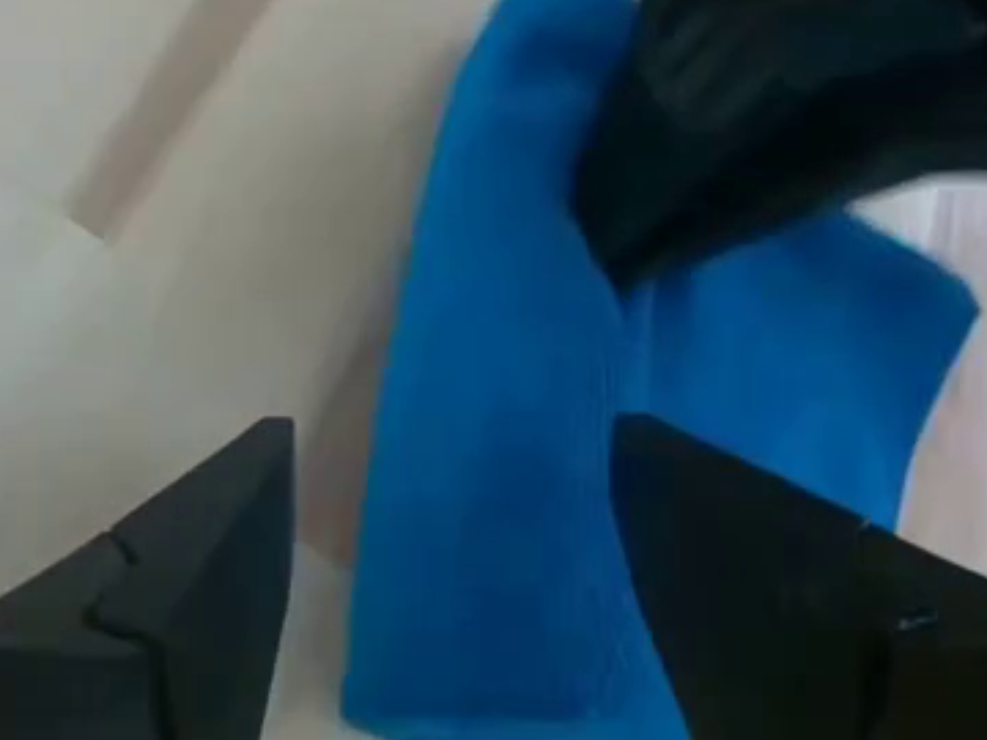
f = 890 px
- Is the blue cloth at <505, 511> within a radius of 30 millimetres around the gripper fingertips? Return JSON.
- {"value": false}
